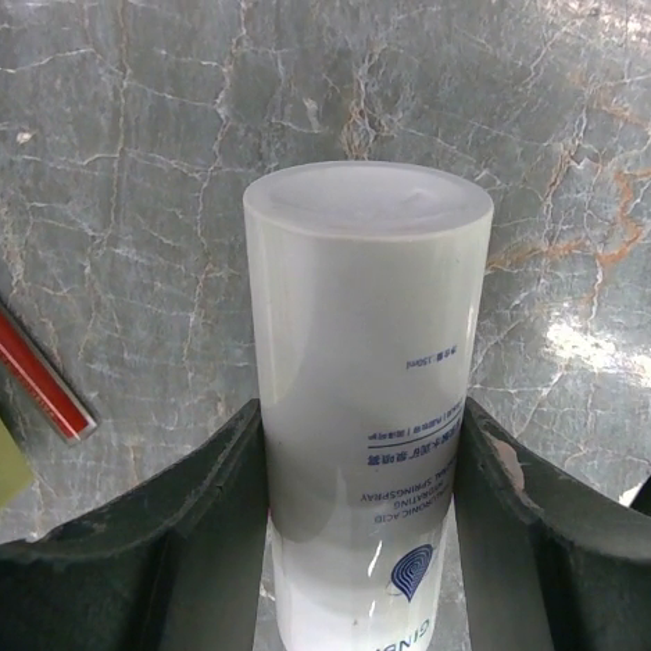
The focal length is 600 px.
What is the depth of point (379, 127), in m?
0.168
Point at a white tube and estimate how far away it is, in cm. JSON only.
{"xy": [367, 229], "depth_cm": 9.8}
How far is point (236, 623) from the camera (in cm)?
9.9
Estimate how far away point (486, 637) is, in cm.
10.3
